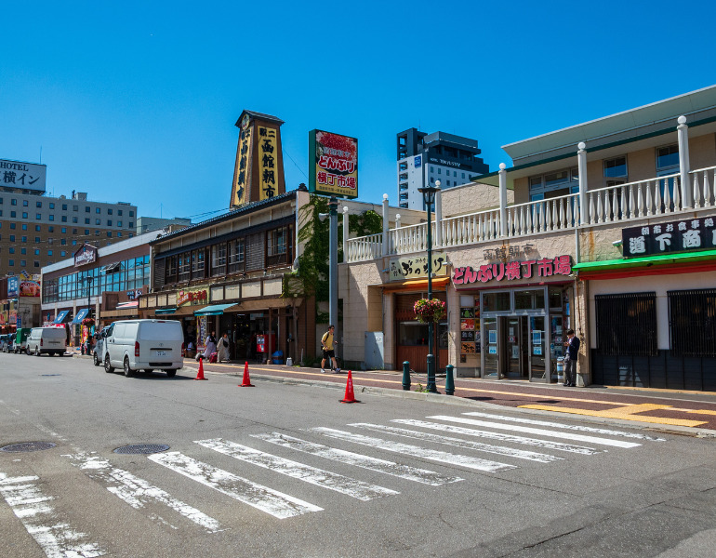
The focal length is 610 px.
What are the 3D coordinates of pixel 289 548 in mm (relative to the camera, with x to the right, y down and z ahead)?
(-543, 2140, 4855)

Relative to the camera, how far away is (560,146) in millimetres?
21672

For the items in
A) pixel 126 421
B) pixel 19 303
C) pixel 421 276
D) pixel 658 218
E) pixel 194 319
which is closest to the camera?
pixel 126 421

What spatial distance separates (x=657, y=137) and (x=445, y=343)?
9.75 metres

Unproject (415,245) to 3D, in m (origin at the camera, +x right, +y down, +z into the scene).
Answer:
(2.16, -1.25, 23.05)

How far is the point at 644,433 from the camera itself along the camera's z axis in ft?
33.7

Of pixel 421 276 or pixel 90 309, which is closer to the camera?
pixel 421 276

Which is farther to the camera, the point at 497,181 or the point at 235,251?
the point at 235,251

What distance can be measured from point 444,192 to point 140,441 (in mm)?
20086

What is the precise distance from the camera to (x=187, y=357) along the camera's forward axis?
1485 inches

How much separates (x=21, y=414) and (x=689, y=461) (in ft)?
40.0

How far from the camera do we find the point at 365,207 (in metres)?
28.8

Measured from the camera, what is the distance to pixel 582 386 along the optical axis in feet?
56.7

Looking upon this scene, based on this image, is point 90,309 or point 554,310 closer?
point 554,310

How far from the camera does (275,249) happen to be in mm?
31109

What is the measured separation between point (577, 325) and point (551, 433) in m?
8.05

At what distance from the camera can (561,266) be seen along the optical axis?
1781cm

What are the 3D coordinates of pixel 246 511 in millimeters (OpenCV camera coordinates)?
(-1059, 2210, 5820)

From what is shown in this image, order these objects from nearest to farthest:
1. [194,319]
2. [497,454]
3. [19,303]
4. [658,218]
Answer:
[497,454], [658,218], [194,319], [19,303]

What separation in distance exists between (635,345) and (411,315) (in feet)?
29.8

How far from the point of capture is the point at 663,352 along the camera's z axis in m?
15.9

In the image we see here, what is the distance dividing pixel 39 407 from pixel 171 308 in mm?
26785

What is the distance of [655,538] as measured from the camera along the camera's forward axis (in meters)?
5.05
